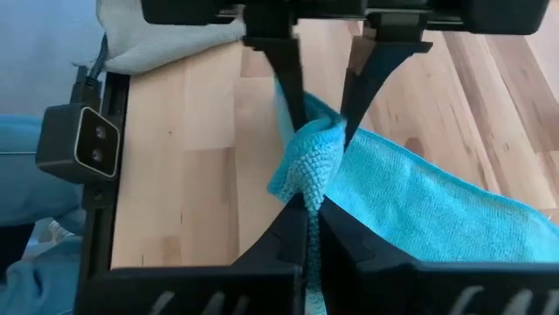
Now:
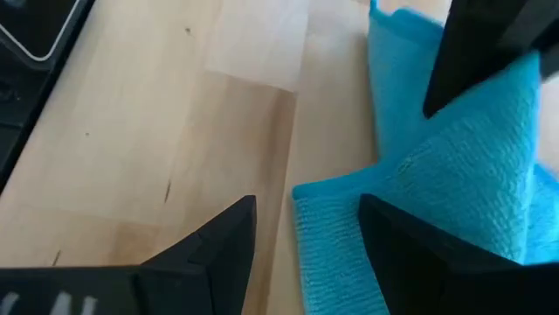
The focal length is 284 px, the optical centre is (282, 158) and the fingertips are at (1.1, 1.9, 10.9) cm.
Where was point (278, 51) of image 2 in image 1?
[220, 126]
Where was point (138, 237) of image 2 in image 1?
[172, 242]
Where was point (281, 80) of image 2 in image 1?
[225, 142]
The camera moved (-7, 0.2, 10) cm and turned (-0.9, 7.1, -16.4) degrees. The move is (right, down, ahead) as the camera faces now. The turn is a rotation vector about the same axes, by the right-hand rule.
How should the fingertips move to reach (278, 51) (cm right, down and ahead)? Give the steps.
In image 1: (220, 126)
Lens distortion: small
Corrected for the turn = (220, 126) rotated by (0.9, -7.1, 16.4) degrees = (195, 98)
Disparity in x = 195 - 278 = -83 px
Pixels from centre = 195 - 282 = -87 px
Depth = (focal length · move right - pixels from centre · move ahead) / disparity = (284 · (-7) - (-87) · 10) / (-83) = (-1988 - (-870)) / (-83) = -1118 / (-83) = 13.5 cm
Right of the camera = (x - centre x) · depth / focal length = (278 - 282) · 13.5 / 284 = -0.2 cm
Down from the camera = (y - centre y) · depth / focal length = (51 - 158) · 13.5 / 284 = -5.1 cm
From the fingertips = (right, down, depth) - fingertips = (-0.2, -5.1, 13.5) - (1.1, 1.9, 10.9) = (-1.3, -7.0, 2.6) cm
Between the fingers? no
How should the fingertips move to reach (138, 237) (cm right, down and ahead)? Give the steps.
In image 1: (172, 242)
Lens distortion: small
Corrected for the turn = (172, 242) rotated by (0.9, -7.1, 16.4) degrees = (110, 201)
Disparity in y = 201 - 237 = -36 px
Pixels from centre = 201 - 158 = 43 px
Depth = (focal length · move down - pixels from centre · move ahead) / disparity = (284 · 0.2 - 43 · 10) / (-36) = (56.8 - 430) / (-36) = -373.2 / (-36) = 10.4 cm
Right of the camera = (x - centre x) · depth / focal length = (138 - 282) · 10.4 / 284 = -5.3 cm
Down from the camera = (y - centre y) · depth / focal length = (237 - 158) · 10.4 / 284 = 2.9 cm
From the fingertips = (right, down, depth) - fingertips = (-5.3, 2.9, 10.4) - (1.1, 1.9, 10.9) = (-6.4, 1.0, -0.5) cm
Between the fingers? no
